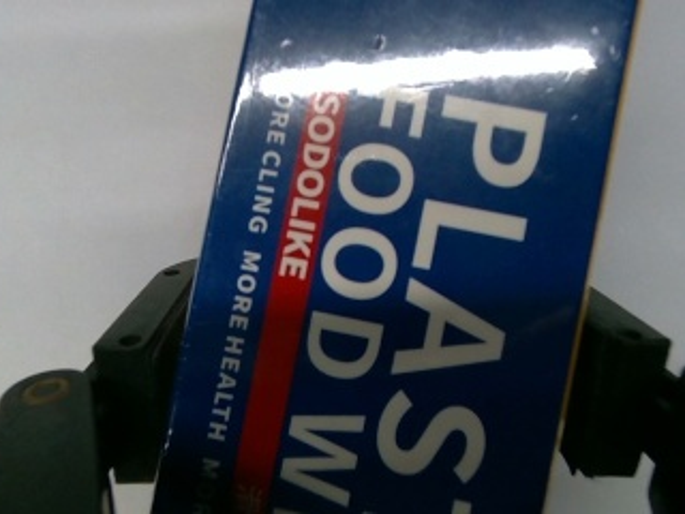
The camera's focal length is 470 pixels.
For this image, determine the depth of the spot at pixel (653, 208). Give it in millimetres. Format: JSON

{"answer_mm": 126}

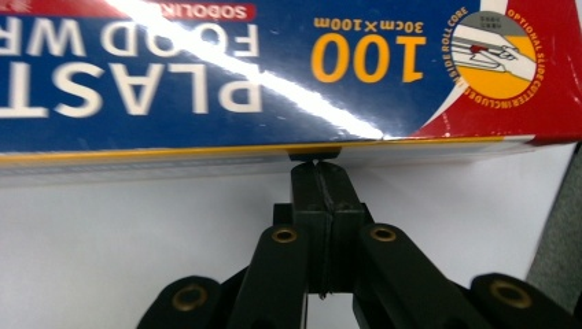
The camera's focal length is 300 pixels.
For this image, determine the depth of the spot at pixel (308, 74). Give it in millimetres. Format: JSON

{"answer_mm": 84}

